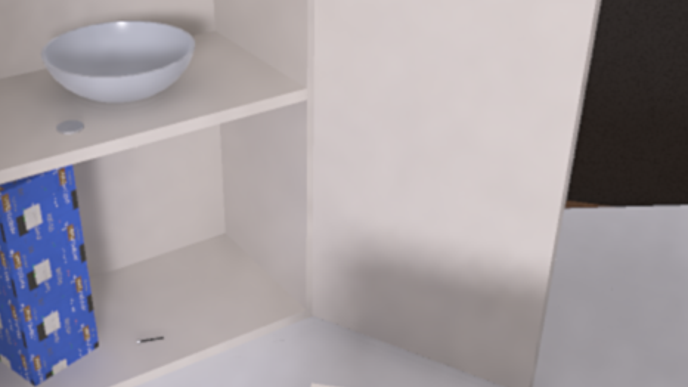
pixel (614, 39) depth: 104 inches
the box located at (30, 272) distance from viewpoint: 30 inches
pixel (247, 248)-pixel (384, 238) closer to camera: pixel (384, 238)
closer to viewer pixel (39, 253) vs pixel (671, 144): pixel (39, 253)
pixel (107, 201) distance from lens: 37 inches
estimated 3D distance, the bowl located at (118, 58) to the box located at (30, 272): 8 inches
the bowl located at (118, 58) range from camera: 33 inches
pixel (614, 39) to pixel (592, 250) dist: 68 inches
